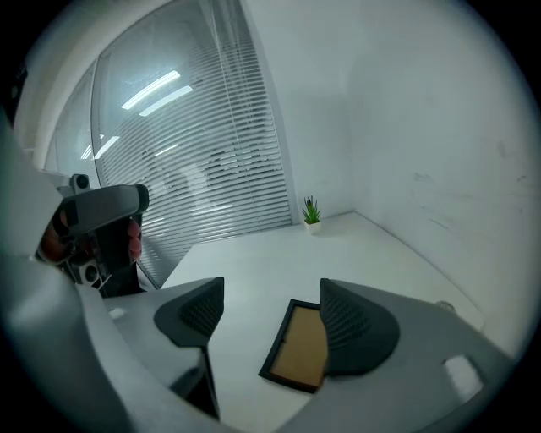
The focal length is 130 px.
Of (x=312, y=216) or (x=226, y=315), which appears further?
(x=312, y=216)

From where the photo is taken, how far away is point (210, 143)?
1.542 feet

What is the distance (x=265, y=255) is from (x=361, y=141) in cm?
58.1

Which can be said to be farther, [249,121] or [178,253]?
[178,253]

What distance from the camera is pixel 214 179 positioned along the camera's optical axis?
53.0 cm

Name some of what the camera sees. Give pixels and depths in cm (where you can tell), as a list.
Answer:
- window blinds (203,186)
- small potted plant (313,213): 48.0 cm

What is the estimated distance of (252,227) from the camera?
622 mm

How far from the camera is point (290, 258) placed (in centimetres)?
39.8

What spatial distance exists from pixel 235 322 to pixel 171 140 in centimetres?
71.5

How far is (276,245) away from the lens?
0.478 metres

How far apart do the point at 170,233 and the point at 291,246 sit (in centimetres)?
64.8

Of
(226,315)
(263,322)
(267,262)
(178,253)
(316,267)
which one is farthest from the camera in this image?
(178,253)

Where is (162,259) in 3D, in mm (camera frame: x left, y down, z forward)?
(692, 282, 660)

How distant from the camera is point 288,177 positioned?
1.713ft

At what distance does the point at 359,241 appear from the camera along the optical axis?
38.3 cm

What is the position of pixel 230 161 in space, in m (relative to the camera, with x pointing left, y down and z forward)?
(0.168, -0.230, 0.509)

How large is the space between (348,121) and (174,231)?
100.8 centimetres

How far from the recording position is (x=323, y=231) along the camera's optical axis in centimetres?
49.6
